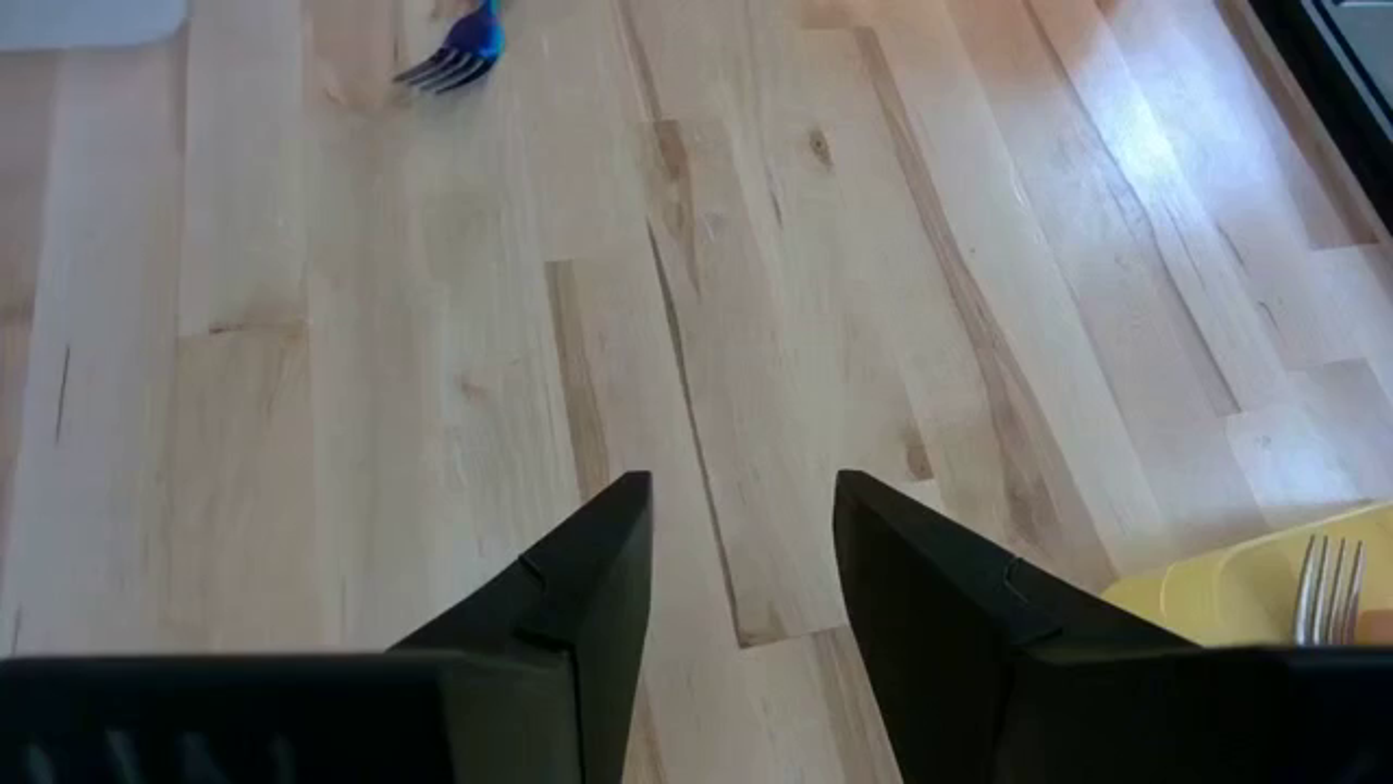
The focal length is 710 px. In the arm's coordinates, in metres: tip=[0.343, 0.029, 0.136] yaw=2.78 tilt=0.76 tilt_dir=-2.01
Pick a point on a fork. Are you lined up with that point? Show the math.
Fork: pixel (466, 55)
Where the gripper would land, going straight down: (696, 608)
Gap right in the picture ~ -0.102 m
Gap up in the picture ~ 0.228 m
Picture right, in the arm's axes = (cos(yaw), sin(yaw)) = (cos(2.78), sin(2.78)) = (-0.935, 0.354)
Picture up, in the arm's axes = (-sin(yaw), cos(yaw)) = (-0.354, -0.935)
Move = gap right * picture right + gap up * picture up = -0.102 * (-0.935, 0.354) + 0.228 * (-0.354, -0.935) = (0.015, -0.249) m
Goal = tip + move = (0.343, 0.029) + (0.015, -0.249) = (0.358, -0.220) m
Distance to move = sqrt(0.015**2 + (-0.249)**2) = 0.249 m
Lined up (within 0.02 m)? 0.249 >= 0.02, so no
